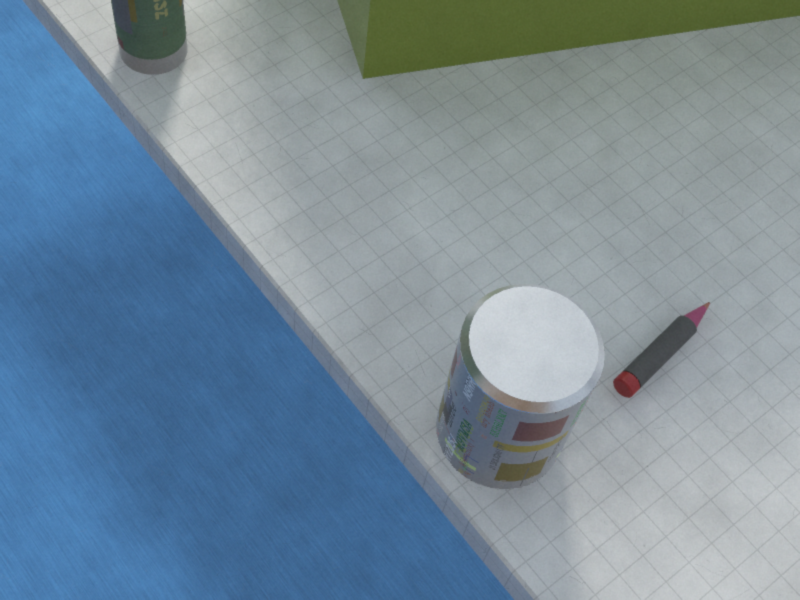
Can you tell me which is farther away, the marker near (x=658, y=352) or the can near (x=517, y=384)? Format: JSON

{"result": "marker"}

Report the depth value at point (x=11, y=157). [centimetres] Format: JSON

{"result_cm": 149.9}

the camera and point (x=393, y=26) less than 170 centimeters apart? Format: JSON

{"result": true}

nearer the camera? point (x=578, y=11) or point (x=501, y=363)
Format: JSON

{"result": "point (x=501, y=363)"}

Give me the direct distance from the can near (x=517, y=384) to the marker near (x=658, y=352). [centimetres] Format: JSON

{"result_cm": 16.1}

